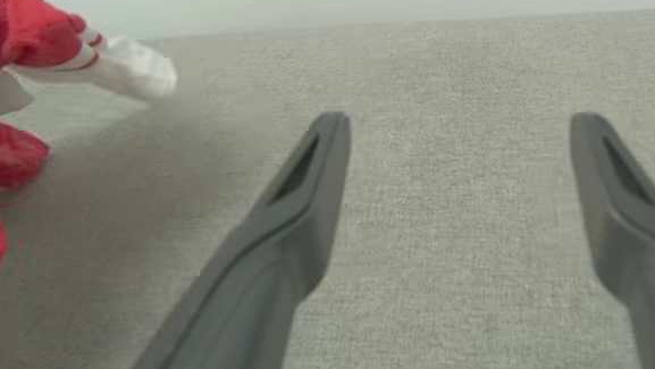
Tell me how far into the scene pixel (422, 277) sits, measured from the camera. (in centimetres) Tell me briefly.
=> The camera depth at pixel (422, 277) is 25.4 centimetres.
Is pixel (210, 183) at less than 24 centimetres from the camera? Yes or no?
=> no
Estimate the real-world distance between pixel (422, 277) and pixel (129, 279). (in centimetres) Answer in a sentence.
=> Taking depth into account, pixel (422, 277) and pixel (129, 279) are 14.3 centimetres apart.
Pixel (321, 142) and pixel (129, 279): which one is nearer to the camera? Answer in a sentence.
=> Of the two, pixel (321, 142) and pixel (129, 279), the one nearest the camera is pixel (321, 142).
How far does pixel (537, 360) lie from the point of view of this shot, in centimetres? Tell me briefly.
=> The camera's distance to pixel (537, 360) comes out to 21.3 centimetres.
